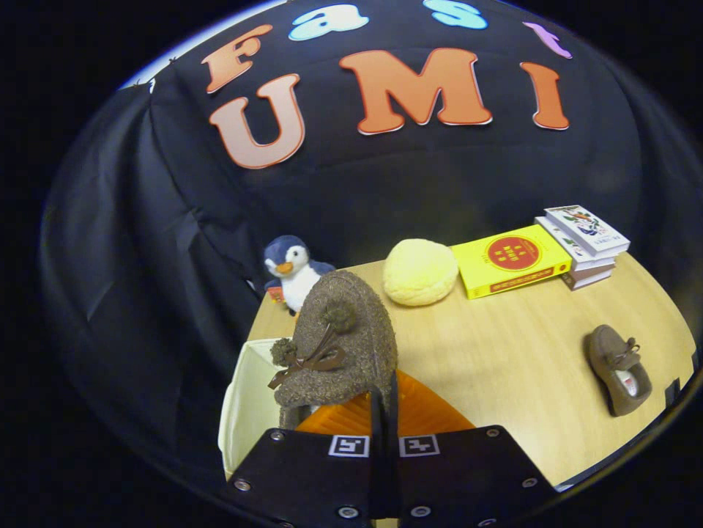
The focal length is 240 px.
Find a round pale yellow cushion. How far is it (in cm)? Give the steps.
Pixel: (420, 272)
Opposite edges: (382, 272), (458, 272)
Apparent size = 458 - 382 = 76 px
True size ≈ 15.9 cm
Distance from the camera = focal length · true size / apparent size = 240 · 15.9 / 76 = 50.2 cm
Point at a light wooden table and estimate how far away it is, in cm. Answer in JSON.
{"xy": [496, 353], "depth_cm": 38.5}
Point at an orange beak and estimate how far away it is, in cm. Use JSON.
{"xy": [284, 268], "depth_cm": 47.3}
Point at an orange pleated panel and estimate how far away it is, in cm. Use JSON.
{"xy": [416, 414], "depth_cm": 8.7}
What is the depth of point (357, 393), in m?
0.11
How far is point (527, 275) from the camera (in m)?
0.46
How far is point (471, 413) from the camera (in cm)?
30.3
